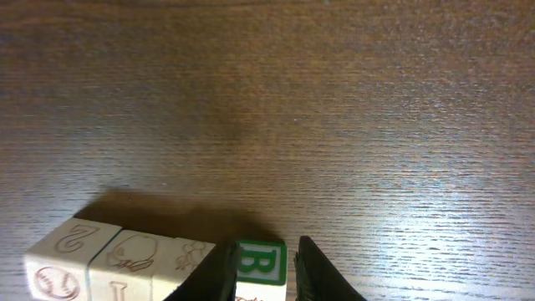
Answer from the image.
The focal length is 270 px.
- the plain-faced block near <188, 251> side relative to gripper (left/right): left
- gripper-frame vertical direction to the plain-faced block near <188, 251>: down
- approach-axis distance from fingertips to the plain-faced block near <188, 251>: 1.3 inches
